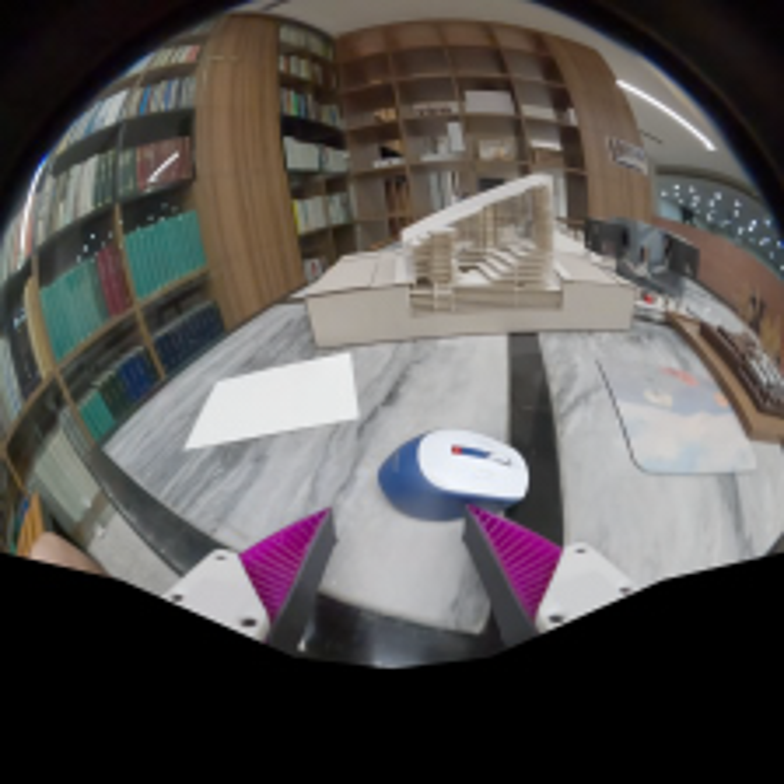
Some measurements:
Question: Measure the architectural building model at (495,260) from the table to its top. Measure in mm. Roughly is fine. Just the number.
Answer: 217

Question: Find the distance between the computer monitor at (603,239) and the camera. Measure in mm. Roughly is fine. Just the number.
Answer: 555

